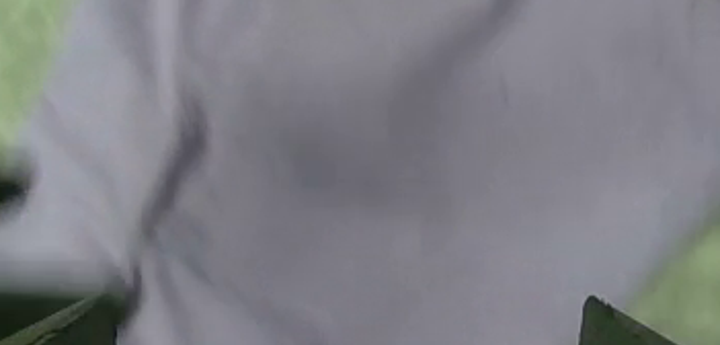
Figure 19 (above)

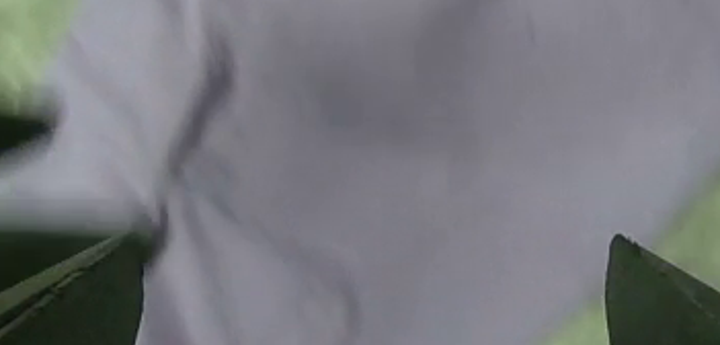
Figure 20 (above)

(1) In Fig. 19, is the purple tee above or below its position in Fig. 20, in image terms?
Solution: below
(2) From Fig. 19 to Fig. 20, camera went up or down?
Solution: down
